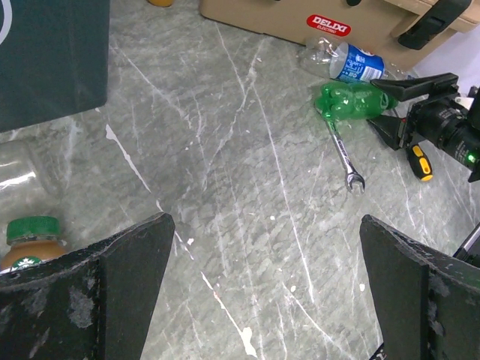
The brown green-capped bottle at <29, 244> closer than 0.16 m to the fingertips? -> no
